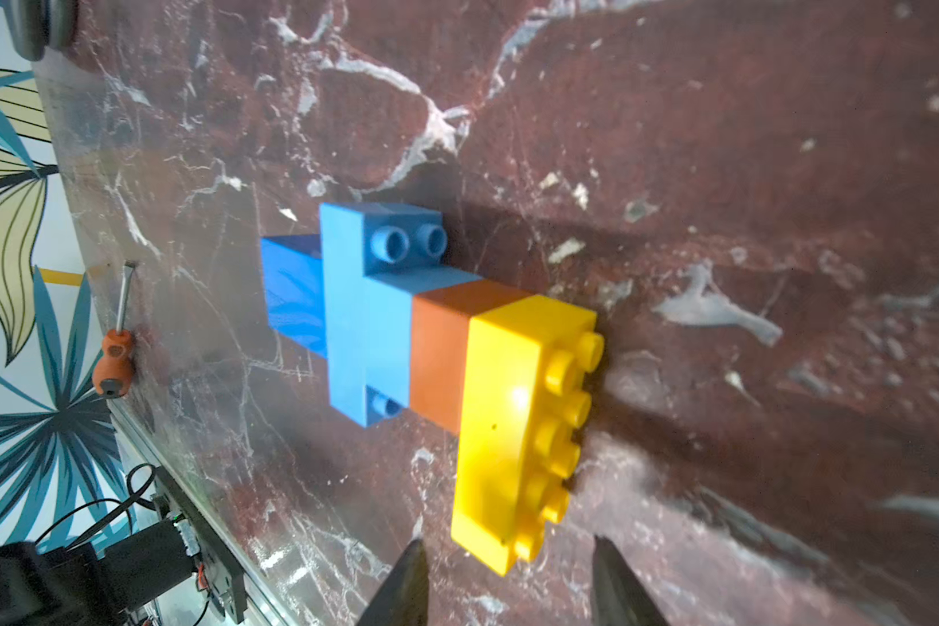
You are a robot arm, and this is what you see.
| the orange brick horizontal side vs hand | left |
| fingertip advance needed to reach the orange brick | 1.0 in |
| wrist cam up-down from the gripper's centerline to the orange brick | up 2.0 in |
